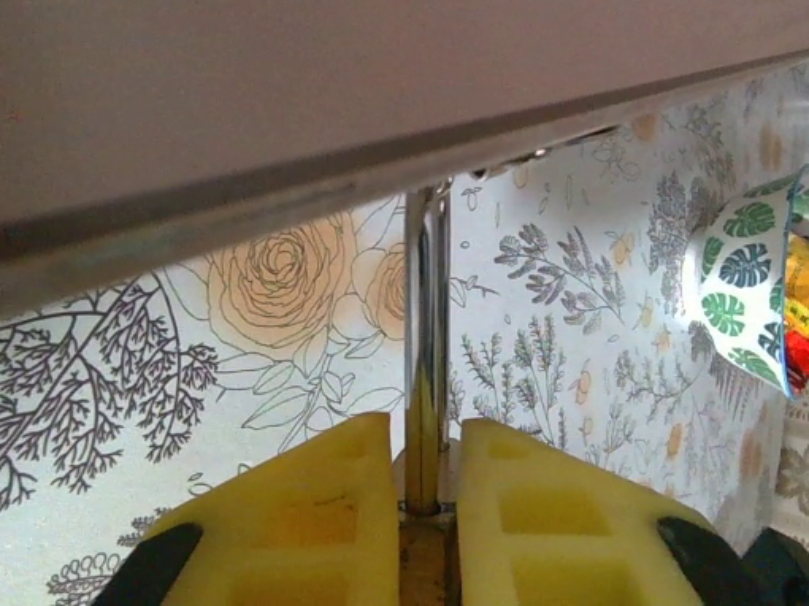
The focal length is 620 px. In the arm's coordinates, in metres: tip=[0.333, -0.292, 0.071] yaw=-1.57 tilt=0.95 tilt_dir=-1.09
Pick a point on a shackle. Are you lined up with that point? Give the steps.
Shackle: pixel (425, 289)
Spot straight below the gripper: (225, 384)
Offset right in the image ≈ -0.010 m (measured parallel to the ground, though from here the point appears right of the landing spot)
Offset up in the image ≈ 0.027 m
Image right, in the arm's axes = (cos(yaw), sin(yaw)) = (cos(-1.57), sin(-1.57)) = (0.001, -1.000)
Image up, in the arm's axes = (-sin(yaw), cos(yaw)) = (1.000, 0.001)
Move = offset right · image right + offset up · image up = -0.010 · (0.001, -1.000) + 0.027 · (1.000, 0.001) = (0.027, 0.010) m
Target = tip + move = (0.333, -0.292) + (0.027, 0.010) = (0.360, -0.282) m
Length of the move = √(0.027² + 0.010²) = 0.029 m
Lined up (within 0.02 m)? 0.029 ≥ 0.02, so no
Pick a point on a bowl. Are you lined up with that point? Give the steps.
Bowl: pixel (743, 297)
Spot straight below the gripper: (225, 384)
Offset right in the image ≈ 0.251 m
Offset up in the image ≈ -0.016 m (measured parallel to the ground, though from here the point appears above the landing spot)
Image right, in the arm's axes = (cos(yaw), sin(yaw)) = (cos(-1.57), sin(-1.57)) = (0.001, -1.000)
Image up, in the arm's axes = (-sin(yaw), cos(yaw)) = (1.000, 0.001)
Move = offset right · image right + offset up · image up = 0.251 · (0.001, -1.000) + (-0.016) · (1.000, 0.001) = (-0.016, -0.251) m
Target = tip + move = (0.333, -0.292) + (-0.016, -0.251) = (0.317, -0.543) m
Length of the move = √((-0.016)² + (-0.251)²) = 0.252 m
Lined up (within 0.02 m)? 0.252 ≥ 0.02, so no
